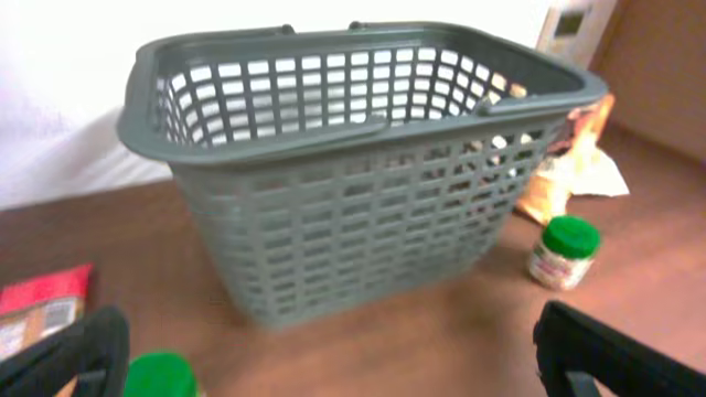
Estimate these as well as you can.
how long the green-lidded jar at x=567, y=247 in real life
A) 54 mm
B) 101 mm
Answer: B) 101 mm
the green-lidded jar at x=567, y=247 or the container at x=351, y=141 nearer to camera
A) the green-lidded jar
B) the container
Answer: B) the container
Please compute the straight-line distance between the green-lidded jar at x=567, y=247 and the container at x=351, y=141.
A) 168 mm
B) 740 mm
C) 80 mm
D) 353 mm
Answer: D) 353 mm
